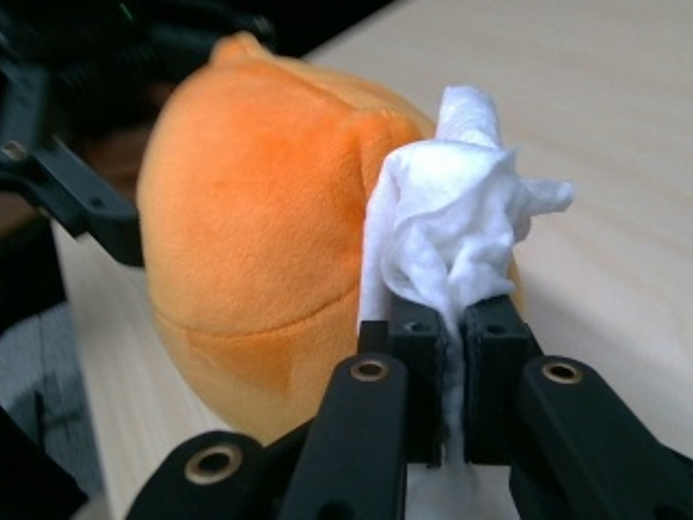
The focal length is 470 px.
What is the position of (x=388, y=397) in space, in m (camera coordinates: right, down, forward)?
(0.006, 0.018, 0.062)

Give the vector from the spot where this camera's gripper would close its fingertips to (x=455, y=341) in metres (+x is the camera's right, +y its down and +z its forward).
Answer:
(0.000, 0.008, -0.027)

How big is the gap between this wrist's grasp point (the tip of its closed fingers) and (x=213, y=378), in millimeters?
57

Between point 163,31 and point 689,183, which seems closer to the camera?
point 163,31

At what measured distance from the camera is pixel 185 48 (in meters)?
0.182

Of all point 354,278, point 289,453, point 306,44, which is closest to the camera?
point 289,453

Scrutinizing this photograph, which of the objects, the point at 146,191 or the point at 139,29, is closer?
the point at 146,191

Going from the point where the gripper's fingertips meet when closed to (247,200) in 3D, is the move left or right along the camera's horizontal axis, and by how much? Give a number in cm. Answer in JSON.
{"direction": "left", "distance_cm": 4.4}

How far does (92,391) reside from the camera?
0.299 meters

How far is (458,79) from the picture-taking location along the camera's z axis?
0.395 meters

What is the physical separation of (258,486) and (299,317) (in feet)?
0.169

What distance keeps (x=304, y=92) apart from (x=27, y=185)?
85mm

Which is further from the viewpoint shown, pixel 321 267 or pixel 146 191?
pixel 146 191

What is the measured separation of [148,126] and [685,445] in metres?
0.247

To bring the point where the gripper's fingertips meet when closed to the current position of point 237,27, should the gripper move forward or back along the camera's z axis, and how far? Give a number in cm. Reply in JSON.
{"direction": "forward", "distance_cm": 8.1}

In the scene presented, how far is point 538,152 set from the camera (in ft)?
0.975

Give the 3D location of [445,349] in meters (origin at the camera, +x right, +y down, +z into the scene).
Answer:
(0.018, 0.016, 0.083)

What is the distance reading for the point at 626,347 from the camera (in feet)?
0.630

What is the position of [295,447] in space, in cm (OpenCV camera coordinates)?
(-0.7, 2.5, 6.3)

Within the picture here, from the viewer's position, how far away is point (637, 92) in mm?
300

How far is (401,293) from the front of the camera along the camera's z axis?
89mm

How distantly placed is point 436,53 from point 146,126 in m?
0.322

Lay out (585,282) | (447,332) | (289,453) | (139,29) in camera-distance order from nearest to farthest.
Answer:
(289,453), (447,332), (139,29), (585,282)

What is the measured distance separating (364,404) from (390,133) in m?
0.063

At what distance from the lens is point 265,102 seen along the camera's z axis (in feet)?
0.424

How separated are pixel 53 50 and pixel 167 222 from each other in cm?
9.3

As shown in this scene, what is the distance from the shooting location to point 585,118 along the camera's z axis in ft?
0.991
